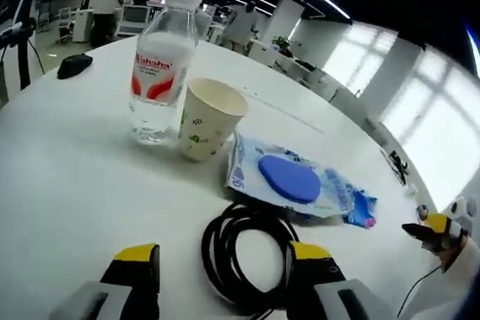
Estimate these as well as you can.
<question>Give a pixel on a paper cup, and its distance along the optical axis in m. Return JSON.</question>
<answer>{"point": [208, 120], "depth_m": 0.162}</answer>
